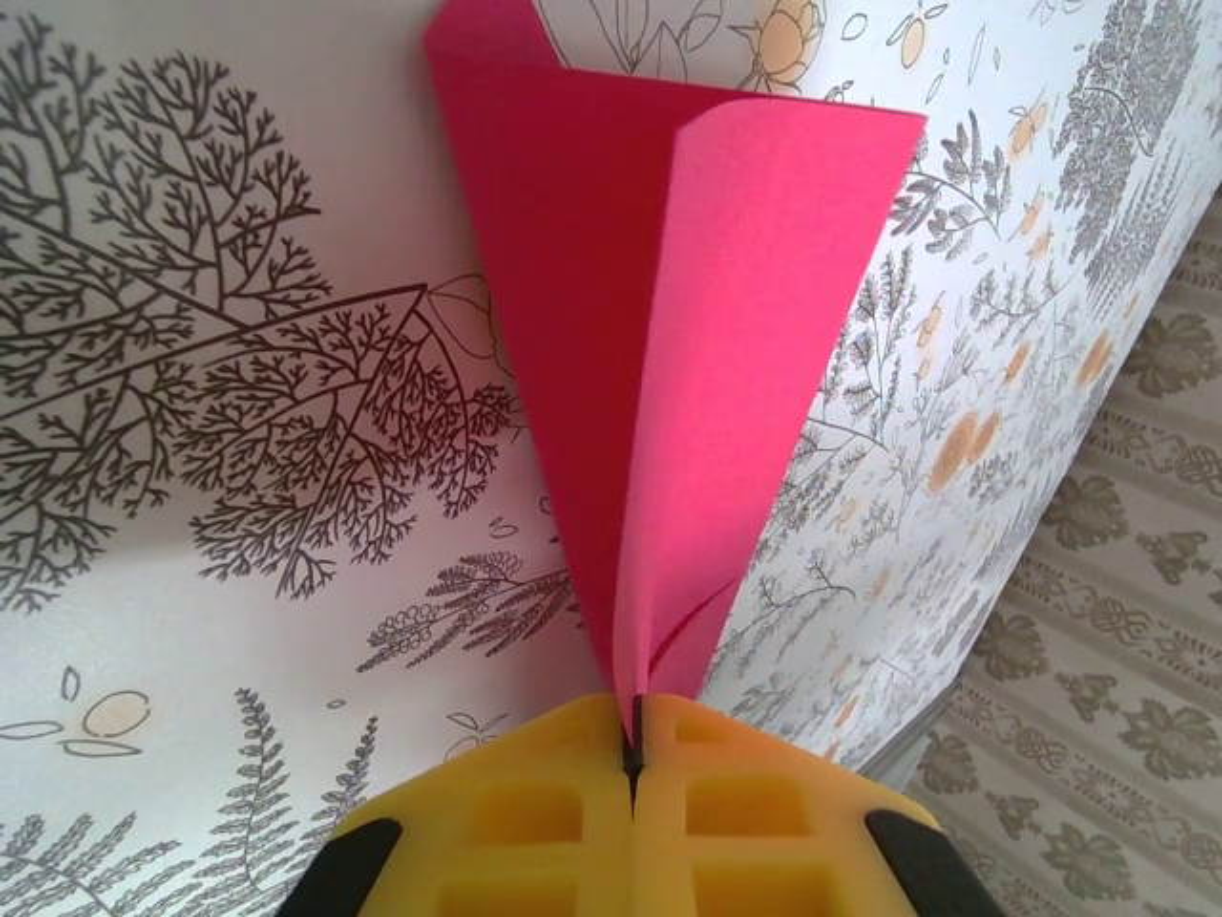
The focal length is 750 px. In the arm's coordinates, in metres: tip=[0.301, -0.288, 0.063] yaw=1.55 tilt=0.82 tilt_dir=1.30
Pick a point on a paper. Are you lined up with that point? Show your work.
Paper: pixel (676, 234)
Going straight down, the gripper lands at: (417, 554)
Gap right in the picture ≈ 0.023 m
Gap up in the picture ≈ 0.054 m
Picture right, in the arm's axes = (cos(yaw), sin(yaw)) = (cos(1.55), sin(1.55)) = (0.021, 1.000)
Picture up, in the arm's axes = (-sin(yaw), cos(yaw)) = (-1.000, 0.021)
Move = gap right × picture right + gap up × picture up = 0.023 × (0.021, 1.000) + 0.054 × (-1.000, 0.021) = (-0.054, 0.024) m
New position = tip + move = (0.301, -0.288) + (-0.054, 0.024) = (0.247, -0.264) m
Distance to move = √((-0.054)² + 0.024²) = 0.059 m
Lined up (within 0.02 m)? 0.059 ≥ 0.02, so no
